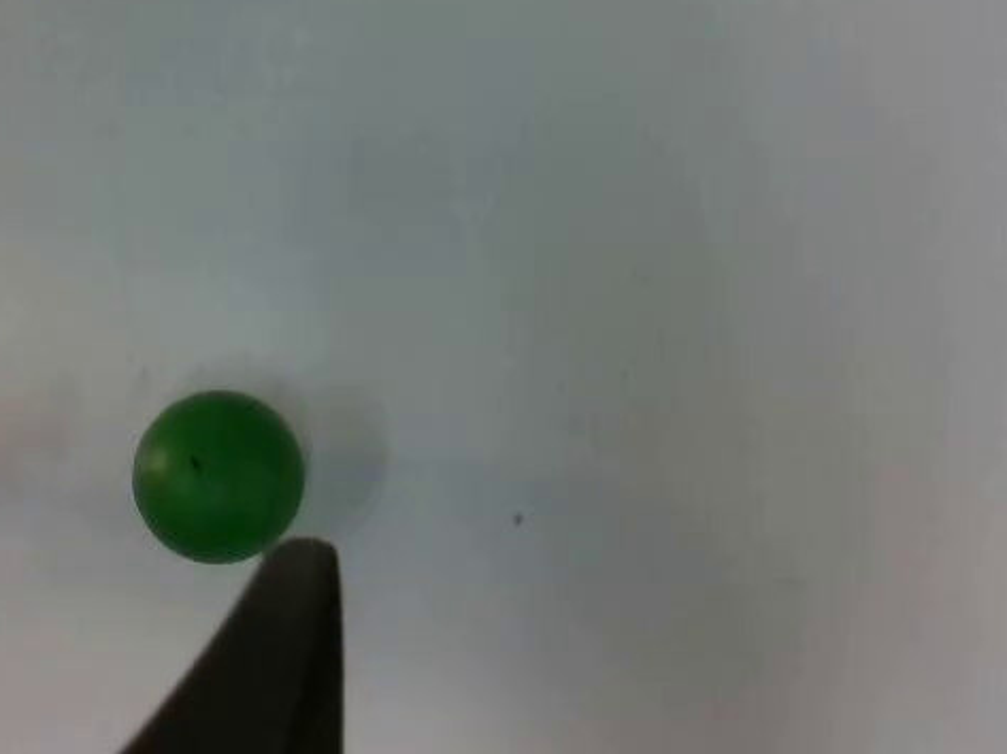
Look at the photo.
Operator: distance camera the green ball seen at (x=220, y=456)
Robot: 320 millimetres
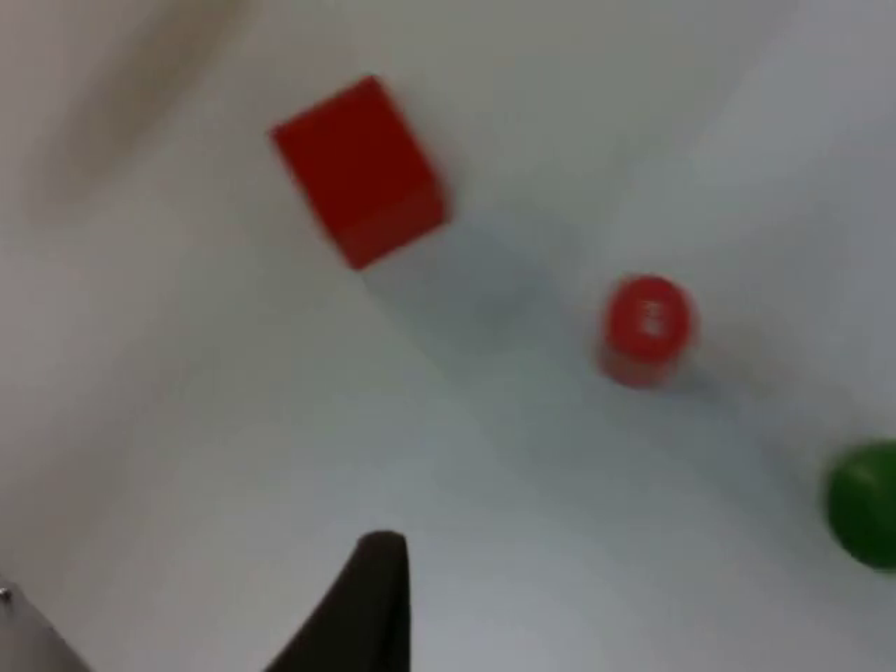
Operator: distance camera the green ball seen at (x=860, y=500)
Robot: 285 millimetres
